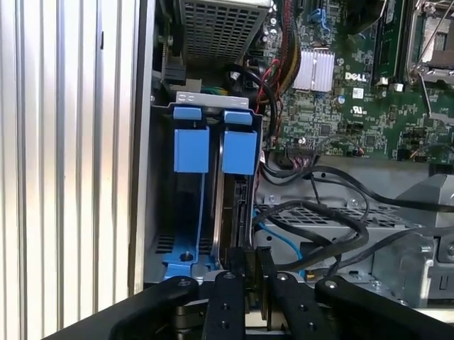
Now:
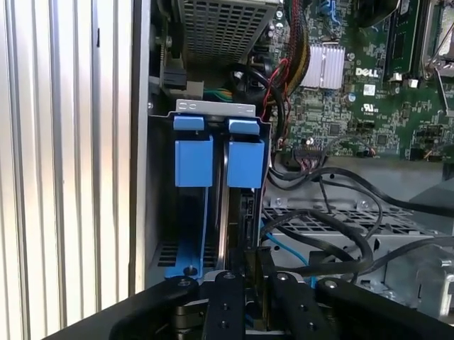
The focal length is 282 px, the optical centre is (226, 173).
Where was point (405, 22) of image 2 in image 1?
[390, 30]
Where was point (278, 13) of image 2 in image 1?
[272, 20]
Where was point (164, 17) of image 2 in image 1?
[166, 18]
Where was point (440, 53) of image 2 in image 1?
[423, 60]
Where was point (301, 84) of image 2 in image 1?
[294, 86]
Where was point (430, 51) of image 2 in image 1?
[414, 58]
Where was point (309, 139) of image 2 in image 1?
[301, 139]
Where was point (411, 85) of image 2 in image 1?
[397, 89]
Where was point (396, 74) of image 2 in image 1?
[382, 79]
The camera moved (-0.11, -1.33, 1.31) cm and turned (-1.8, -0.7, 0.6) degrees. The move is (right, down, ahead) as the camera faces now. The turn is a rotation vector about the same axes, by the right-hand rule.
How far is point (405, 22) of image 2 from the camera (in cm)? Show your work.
In image 1: (390, 30)
Lens distortion: small
Without the rotation = (390, 30) rotated by (1.8, 0.7, -0.6) degrees = (396, 16)
Parallax in x = 396 − 405 = -9 px, too small to triangulate
Estimated depth ≈ 27.8 cm
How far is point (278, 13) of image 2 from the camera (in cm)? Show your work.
In image 1: (272, 20)
Lens distortion: small
Without the rotation = (272, 20) rotated by (1.8, 0.7, -0.6) degrees = (275, 7)
Parallax in y = 7 − 13 = -6 px, too small to triangulate
Estimated depth ≈ 27.7 cm
